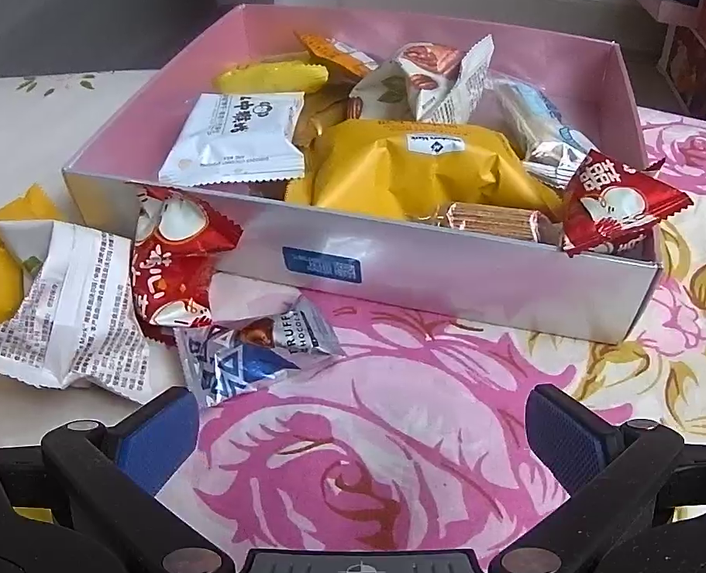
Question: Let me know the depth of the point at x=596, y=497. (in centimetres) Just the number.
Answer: 6.9

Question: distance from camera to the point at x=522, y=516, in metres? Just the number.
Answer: 0.169

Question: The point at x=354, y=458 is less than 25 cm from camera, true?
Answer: yes

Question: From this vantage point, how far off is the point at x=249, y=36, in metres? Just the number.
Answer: 0.360

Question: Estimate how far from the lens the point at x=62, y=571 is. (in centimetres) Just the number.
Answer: 5.3

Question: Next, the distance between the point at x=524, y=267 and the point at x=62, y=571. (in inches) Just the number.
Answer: 6.8

